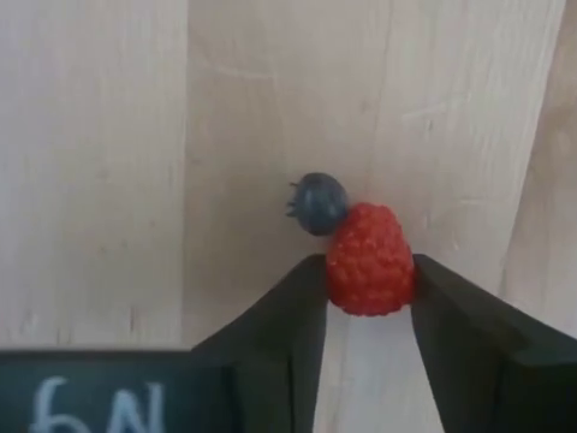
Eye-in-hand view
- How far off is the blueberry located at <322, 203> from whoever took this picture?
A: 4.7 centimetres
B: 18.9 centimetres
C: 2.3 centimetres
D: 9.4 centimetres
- D
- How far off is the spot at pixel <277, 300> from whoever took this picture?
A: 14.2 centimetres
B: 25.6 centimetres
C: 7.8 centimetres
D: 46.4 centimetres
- C
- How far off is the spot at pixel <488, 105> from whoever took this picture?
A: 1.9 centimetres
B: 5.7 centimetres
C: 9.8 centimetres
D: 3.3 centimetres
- C
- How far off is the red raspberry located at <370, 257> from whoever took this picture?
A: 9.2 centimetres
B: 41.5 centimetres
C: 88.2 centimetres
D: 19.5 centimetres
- A
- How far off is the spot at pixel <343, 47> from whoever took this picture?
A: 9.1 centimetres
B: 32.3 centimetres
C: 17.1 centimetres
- A
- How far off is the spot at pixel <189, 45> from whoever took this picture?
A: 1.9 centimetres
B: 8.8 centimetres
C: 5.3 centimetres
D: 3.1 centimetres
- B
